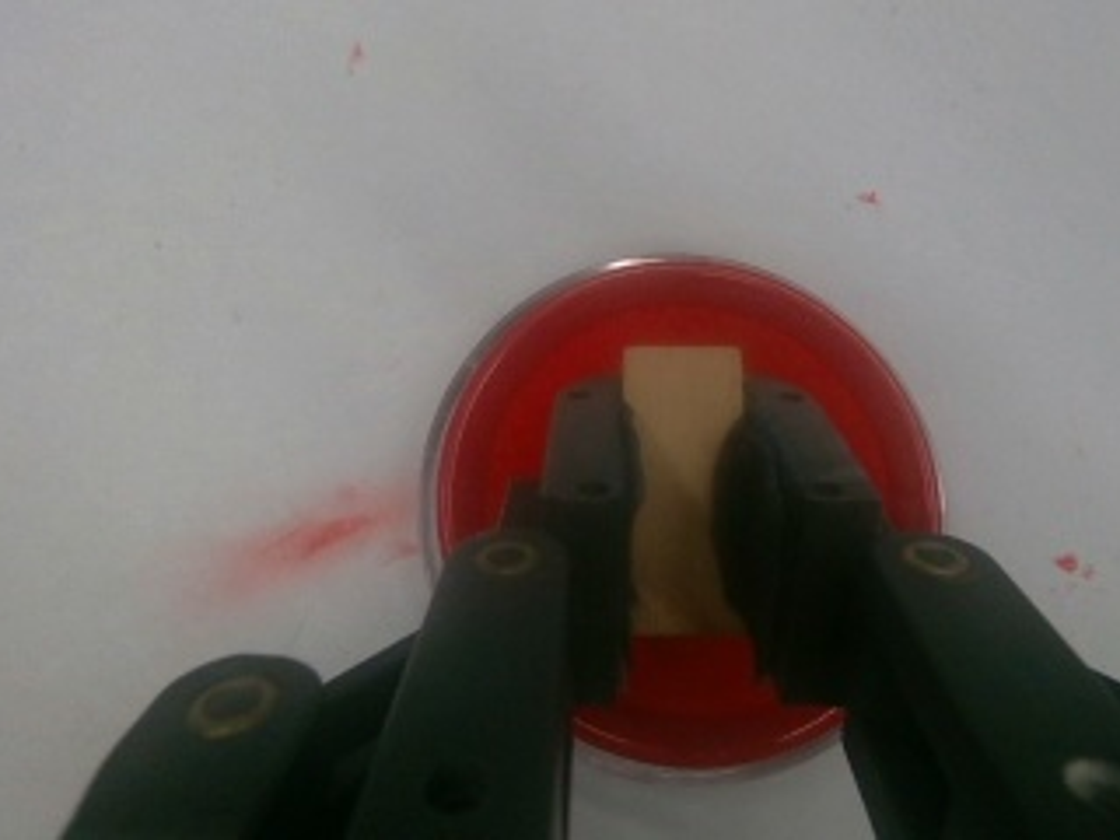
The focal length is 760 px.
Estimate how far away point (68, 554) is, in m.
0.117
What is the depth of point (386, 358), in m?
0.129
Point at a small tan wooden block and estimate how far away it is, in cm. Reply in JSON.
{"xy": [680, 379], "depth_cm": 9.5}
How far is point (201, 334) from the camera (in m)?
0.127
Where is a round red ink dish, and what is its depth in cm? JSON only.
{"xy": [694, 722], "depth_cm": 10.5}
